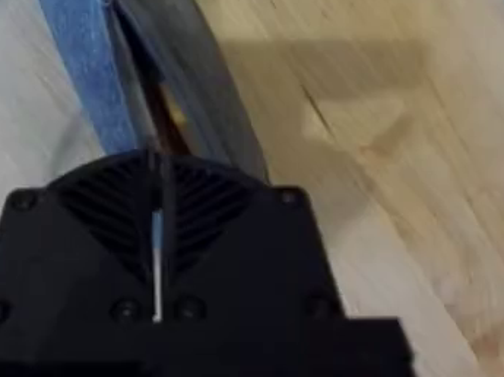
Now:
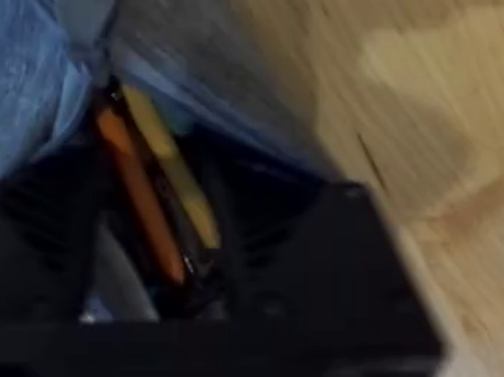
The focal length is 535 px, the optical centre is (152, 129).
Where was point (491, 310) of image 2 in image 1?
[415, 215]
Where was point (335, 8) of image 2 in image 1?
[280, 3]
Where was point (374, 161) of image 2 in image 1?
[319, 109]
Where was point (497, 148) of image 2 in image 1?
[400, 92]
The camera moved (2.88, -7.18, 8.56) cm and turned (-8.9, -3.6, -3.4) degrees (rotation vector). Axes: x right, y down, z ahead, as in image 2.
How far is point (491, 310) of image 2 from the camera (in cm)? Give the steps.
In image 1: (415, 215)
Lens distortion: small
Without the rotation = (415, 215) rotated by (8.9, 3.6, 3.4) degrees = (450, 149)
Disparity in y = 149 - 310 = -161 px
Pixels from centre = 149 - 129 = 20 px
Depth = (focal length * move down - pixels from centre * move ahead) / disparity = (535 * (-7.18) - 20 * 8.56) / (-161) = (-3841.3 - 171.2) / (-161) = -4012.5 / (-161) = 24.9 cm
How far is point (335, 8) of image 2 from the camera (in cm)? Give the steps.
In image 1: (280, 3)
Lens distortion: small
Without the rotation = (280, 3) rotated by (8.9, 3.6, 3.4) degrees = (334, -82)
Disparity in y = -82 - 8 = -90 px
Pixels from centre = -82 - 129 = -211 px
Depth = (focal length * move down - pixels from centre * move ahead) / disparity = (535 * (-7.18) - (-211) * 8.56) / (-90) = (-3841.3 - (-1806.16)) / (-90) = -2035.14 / (-90) = 22.6 cm
